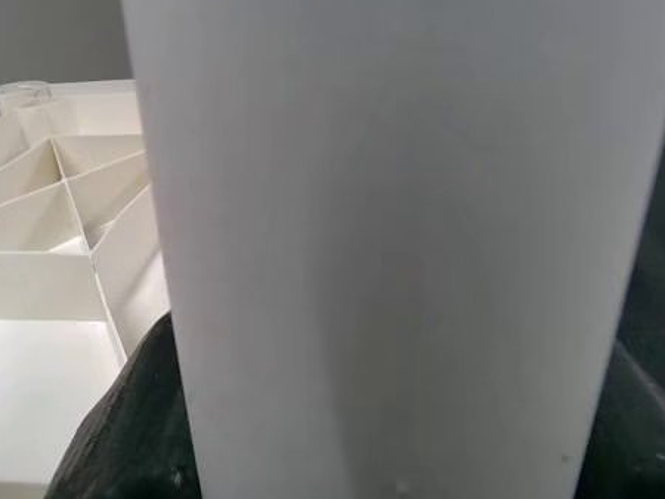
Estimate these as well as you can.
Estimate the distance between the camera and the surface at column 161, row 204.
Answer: Approx. 6.0 centimetres
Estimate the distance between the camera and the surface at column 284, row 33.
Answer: Approx. 4.6 centimetres
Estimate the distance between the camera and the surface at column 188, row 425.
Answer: Approx. 6.1 centimetres
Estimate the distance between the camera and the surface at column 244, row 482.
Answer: Approx. 6.0 centimetres
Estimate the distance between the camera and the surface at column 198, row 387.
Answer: Approx. 6.0 centimetres
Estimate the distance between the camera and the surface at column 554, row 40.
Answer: Approx. 4.7 centimetres
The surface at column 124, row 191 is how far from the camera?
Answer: Approx. 33.2 centimetres
